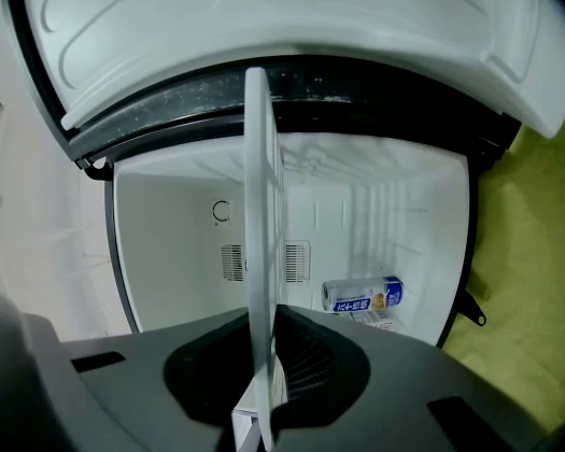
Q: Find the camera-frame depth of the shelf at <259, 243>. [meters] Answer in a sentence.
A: It's 0.075 m away.
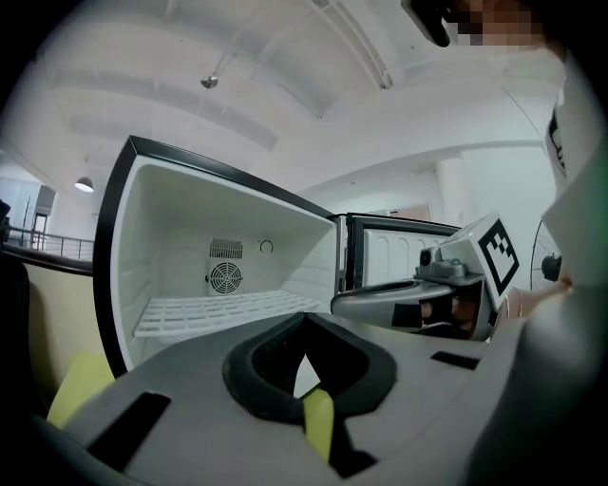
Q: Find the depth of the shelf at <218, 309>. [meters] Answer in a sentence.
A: It's 0.228 m away.
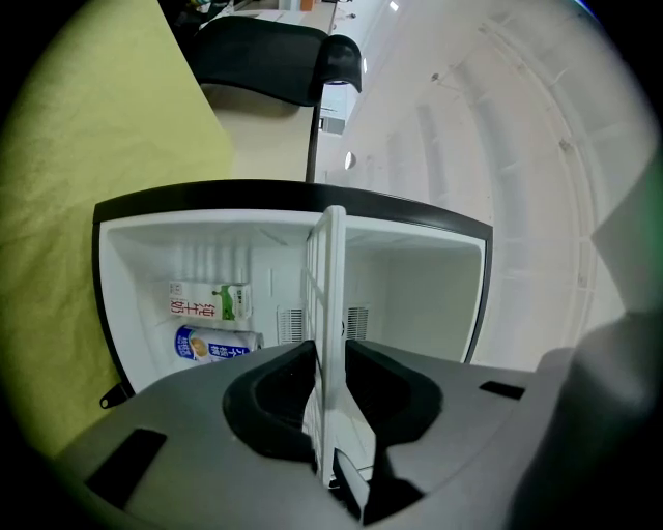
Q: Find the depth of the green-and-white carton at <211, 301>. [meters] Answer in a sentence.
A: It's 0.170 m away.
